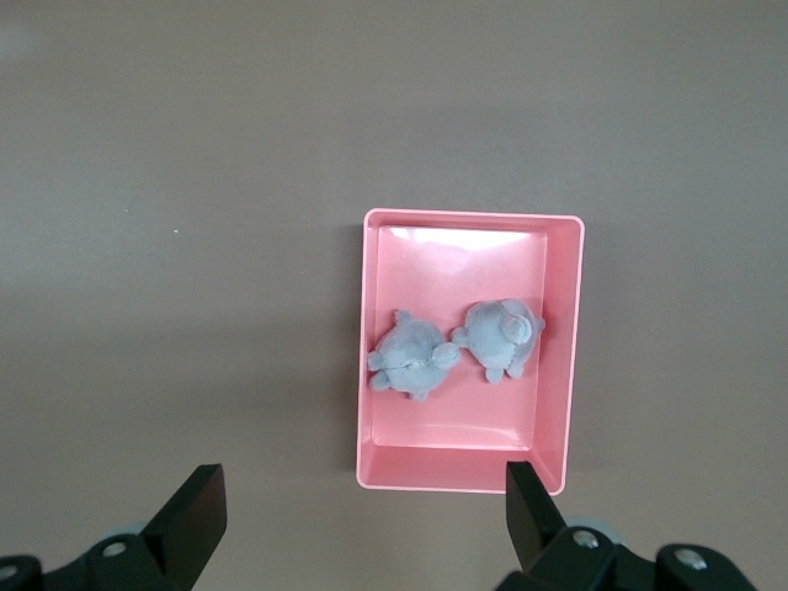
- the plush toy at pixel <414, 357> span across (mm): 89
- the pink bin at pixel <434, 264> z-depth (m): 0.62
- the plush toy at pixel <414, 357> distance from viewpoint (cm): 56
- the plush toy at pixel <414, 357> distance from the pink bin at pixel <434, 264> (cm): 13
